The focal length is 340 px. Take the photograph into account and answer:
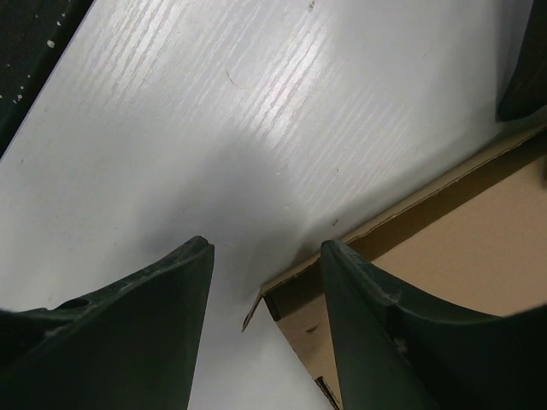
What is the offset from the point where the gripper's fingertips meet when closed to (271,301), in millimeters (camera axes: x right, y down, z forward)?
(3, 30, 13)

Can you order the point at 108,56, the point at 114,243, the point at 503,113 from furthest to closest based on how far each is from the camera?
the point at 503,113 → the point at 114,243 → the point at 108,56

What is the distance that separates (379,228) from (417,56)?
86mm

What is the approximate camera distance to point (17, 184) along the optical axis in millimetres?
141

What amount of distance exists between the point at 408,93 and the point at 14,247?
198 mm

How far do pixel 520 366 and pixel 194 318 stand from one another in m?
0.098

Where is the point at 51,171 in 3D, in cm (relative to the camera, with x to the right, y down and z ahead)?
(-9.4, -1.3, 14.2)

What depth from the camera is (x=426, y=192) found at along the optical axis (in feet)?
0.573

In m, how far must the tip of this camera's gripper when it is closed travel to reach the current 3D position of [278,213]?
0.025

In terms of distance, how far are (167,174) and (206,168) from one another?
0.058ft

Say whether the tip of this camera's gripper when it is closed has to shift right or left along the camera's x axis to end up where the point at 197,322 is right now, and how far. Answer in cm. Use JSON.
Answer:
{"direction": "left", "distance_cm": 2.4}

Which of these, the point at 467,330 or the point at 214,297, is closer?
the point at 467,330

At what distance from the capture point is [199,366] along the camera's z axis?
0.604 feet

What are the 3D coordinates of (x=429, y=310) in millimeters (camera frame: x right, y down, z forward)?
(33, 22, 69)

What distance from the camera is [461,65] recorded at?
0.169 m

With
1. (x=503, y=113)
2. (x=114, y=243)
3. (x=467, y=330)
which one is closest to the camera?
(x=467, y=330)

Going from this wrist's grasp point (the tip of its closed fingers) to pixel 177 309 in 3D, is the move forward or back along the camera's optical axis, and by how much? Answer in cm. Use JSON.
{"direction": "back", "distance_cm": 5.4}

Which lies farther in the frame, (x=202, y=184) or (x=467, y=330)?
(x=202, y=184)

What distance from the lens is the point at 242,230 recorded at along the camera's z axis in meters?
0.168

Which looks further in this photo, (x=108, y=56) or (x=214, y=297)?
(x=214, y=297)

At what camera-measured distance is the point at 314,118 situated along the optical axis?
16.1 cm

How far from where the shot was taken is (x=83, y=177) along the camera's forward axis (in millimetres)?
145

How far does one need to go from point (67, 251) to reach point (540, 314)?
0.556 feet

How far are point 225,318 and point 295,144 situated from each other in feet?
0.322

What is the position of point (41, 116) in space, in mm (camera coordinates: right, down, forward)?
(-94, -35, 136)

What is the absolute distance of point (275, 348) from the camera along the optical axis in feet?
0.629

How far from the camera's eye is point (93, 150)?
14.3 centimetres
